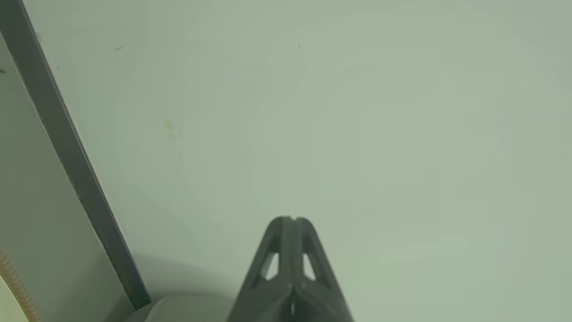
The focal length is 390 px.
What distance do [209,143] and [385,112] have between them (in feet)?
0.887

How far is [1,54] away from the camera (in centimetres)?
58.4

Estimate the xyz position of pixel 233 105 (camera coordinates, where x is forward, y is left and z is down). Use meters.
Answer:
(0.591, 0.075, -0.079)

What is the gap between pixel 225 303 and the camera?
0.760 m

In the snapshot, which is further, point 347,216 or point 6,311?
point 347,216

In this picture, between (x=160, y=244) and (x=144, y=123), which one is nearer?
(x=144, y=123)

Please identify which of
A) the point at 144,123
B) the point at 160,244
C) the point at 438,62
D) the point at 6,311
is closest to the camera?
the point at 6,311

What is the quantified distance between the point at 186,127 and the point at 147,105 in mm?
66

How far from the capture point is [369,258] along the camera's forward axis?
67.5 centimetres

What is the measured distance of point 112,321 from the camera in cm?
75.5

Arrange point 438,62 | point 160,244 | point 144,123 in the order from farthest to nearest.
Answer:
point 160,244 > point 144,123 > point 438,62

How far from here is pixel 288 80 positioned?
0.565 metres

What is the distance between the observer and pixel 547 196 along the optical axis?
58.1 cm

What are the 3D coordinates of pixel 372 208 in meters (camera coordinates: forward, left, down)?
(0.634, -0.145, 0.078)

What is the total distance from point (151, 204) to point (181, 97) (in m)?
0.209

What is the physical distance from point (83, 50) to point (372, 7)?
408 millimetres

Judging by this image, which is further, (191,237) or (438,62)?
(191,237)

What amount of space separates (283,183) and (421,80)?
25.3 centimetres

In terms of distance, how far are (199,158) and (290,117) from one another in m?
0.162

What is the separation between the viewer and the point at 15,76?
605 mm

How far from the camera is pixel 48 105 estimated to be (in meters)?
0.622

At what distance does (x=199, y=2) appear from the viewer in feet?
1.761

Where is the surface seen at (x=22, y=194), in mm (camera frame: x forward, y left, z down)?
(587, 403, 50)
